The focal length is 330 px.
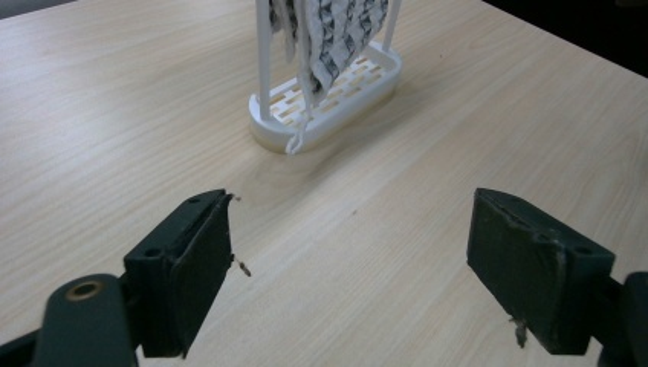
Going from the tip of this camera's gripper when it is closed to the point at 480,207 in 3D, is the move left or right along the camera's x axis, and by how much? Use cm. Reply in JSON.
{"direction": "right", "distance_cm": 2.9}

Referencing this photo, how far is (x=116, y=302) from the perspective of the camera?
4.7 cm

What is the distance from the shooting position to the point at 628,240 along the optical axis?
0.836ft

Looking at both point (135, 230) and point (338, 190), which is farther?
point (338, 190)

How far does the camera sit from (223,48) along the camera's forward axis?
352mm

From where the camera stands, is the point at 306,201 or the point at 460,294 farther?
the point at 306,201

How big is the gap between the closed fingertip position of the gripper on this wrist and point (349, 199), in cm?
13.9

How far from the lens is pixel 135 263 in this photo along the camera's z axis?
0.055m

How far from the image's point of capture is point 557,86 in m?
0.370

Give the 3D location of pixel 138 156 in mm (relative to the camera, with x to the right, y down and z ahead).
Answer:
(-144, -21, 257)

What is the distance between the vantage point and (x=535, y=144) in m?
0.310

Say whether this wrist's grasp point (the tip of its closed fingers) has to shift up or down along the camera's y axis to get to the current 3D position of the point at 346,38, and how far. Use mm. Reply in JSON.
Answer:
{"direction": "up", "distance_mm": 110}

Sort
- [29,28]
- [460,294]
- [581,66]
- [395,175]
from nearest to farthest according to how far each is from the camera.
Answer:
[460,294] < [395,175] < [29,28] < [581,66]

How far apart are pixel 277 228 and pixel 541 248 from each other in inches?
7.37

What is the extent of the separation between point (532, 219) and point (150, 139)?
274mm

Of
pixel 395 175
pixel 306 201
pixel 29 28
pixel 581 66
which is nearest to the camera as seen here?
pixel 306 201

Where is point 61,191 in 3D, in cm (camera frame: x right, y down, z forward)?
(-18.5, 0.6, 23.2)

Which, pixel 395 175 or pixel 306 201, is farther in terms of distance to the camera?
pixel 395 175

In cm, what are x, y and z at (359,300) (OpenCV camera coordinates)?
(2.2, 7.3, 20.8)

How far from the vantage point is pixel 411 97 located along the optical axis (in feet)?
1.093

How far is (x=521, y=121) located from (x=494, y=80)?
0.066 m

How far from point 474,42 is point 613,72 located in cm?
16.9

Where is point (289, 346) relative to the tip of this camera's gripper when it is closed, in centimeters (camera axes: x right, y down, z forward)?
(-2.9, 8.5, 7.5)

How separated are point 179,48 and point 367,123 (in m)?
0.213

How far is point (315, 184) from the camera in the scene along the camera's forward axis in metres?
0.258

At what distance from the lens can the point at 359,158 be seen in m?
0.278

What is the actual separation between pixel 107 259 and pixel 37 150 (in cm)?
11.8
